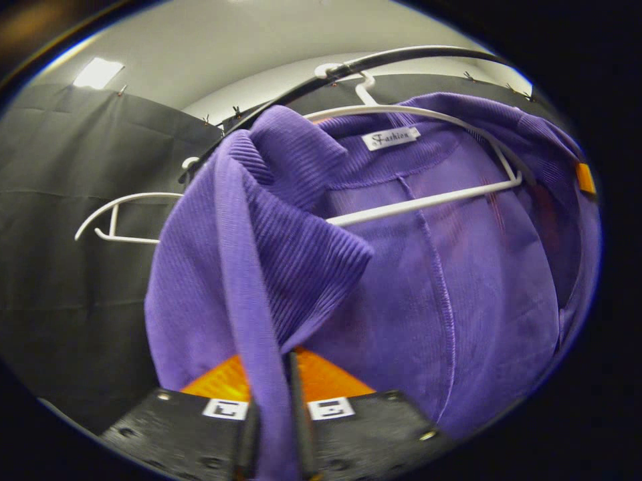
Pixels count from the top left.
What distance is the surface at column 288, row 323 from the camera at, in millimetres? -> ~123 mm
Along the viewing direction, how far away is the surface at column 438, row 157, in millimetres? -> ~155 mm
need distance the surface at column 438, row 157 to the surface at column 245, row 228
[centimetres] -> ~17.1 cm
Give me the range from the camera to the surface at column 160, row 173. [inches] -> ~23.6 in
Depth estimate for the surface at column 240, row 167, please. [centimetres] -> ~10.8 cm
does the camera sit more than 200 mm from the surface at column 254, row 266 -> no
